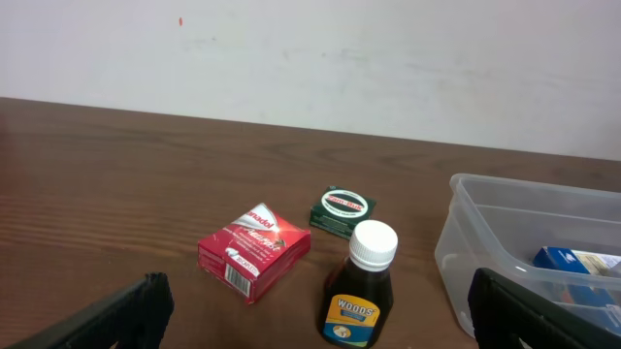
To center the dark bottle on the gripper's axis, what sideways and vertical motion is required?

Right by 31mm, down by 108mm.

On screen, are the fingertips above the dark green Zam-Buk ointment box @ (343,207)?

No.

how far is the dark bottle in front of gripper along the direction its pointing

89mm.

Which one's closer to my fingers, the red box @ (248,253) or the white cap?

The white cap.

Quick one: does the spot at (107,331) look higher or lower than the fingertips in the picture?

Lower.

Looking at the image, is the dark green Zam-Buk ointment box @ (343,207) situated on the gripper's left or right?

Right.

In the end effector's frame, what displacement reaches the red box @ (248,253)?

Left by 57mm, down by 113mm, forward by 150mm.

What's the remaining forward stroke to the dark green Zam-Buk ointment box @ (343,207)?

246mm.

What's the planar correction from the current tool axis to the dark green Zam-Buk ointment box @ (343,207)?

Right by 36mm, down by 126mm.

